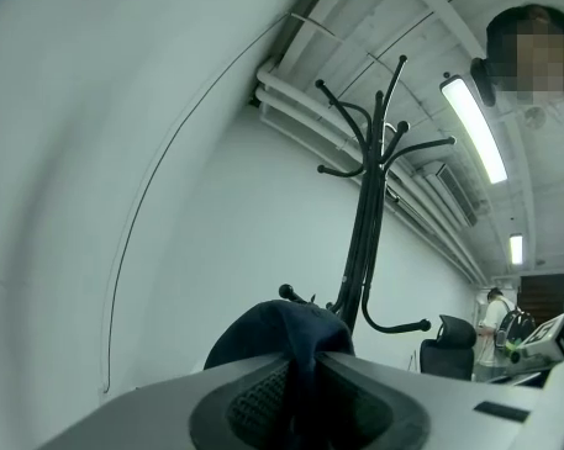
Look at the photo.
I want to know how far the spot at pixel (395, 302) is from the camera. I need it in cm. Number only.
191.2

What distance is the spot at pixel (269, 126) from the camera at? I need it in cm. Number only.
182.8

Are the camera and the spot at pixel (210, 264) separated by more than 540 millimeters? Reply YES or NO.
YES.

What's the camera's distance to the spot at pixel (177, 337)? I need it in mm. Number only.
1095

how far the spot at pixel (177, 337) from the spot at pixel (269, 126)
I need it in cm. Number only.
201.6

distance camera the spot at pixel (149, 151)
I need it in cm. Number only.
54.5

